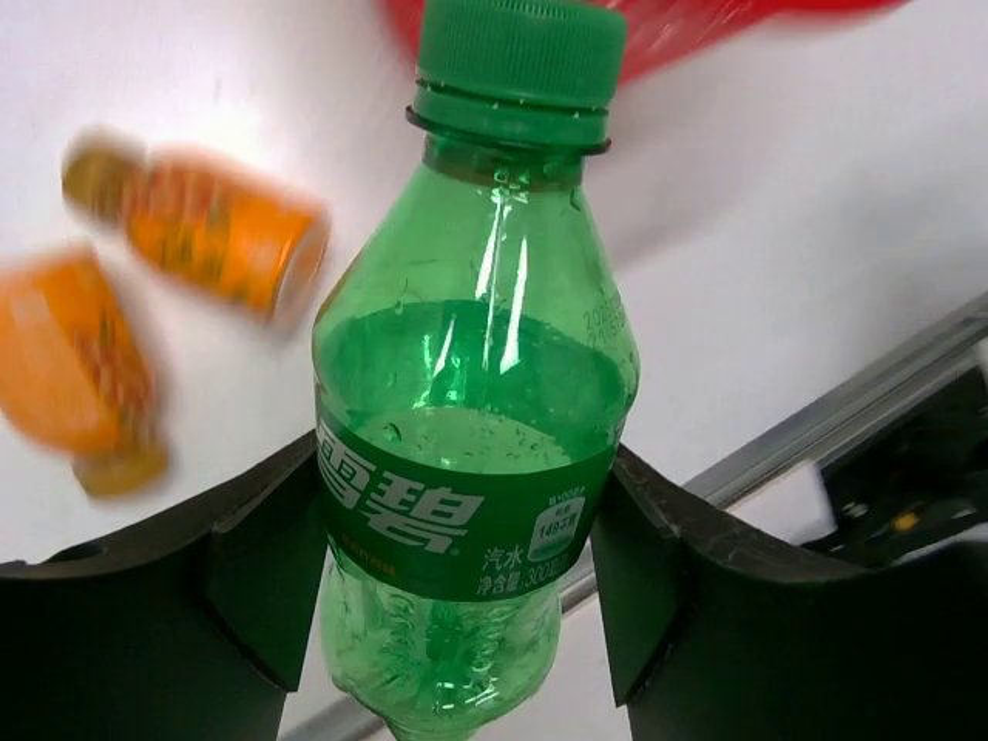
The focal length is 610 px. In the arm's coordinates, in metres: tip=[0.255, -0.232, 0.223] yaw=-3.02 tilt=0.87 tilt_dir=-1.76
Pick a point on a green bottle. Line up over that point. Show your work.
Green bottle: pixel (474, 354)
Spot straight below the gripper: (460, 444)
Gap right in the image: about -0.015 m (measured in the arm's xy plane; from this camera angle, the point appears right of the landing spot)
Gap up in the image: about 0.024 m
Image right, in the arm's axes = (cos(yaw), sin(yaw)) = (cos(-3.02), sin(-3.02)) = (-0.993, -0.121)
Image up, in the arm's axes = (-sin(yaw), cos(yaw)) = (0.121, -0.993)
Move = gap right * image right + gap up * image up = -0.015 * (-0.993, -0.121) + 0.024 * (0.121, -0.993) = (0.018, -0.022) m
Target = tip + move = (0.255, -0.232) + (0.018, -0.022) = (0.273, -0.254) m
Length of the move = sqrt(0.018^2 + (-0.022)^2) = 0.028 m
Lined up already (within 0.02 m)? 0.028 >= 0.02, so no
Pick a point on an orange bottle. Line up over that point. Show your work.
Orange bottle: pixel (218, 227)
Spot straight below the gripper: (460, 444)
Gap right in the image: about -0.066 m
Gap up in the image: about 0.077 m
Image right, in the arm's axes = (cos(yaw), sin(yaw)) = (cos(-3.02), sin(-3.02)) = (-0.993, -0.121)
Image up, in the arm's axes = (-sin(yaw), cos(yaw)) = (0.121, -0.993)
Move = gap right * image right + gap up * image up = -0.066 * (-0.993, -0.121) + 0.077 * (0.121, -0.993) = (0.075, -0.068) m
Target = tip + move = (0.255, -0.232) + (0.075, -0.068) = (0.330, -0.300) m
Length of the move = sqrt(0.075^2 + (-0.068)^2) = 0.101 m
Lined up already (within 0.02 m)? 0.101 >= 0.02, so no
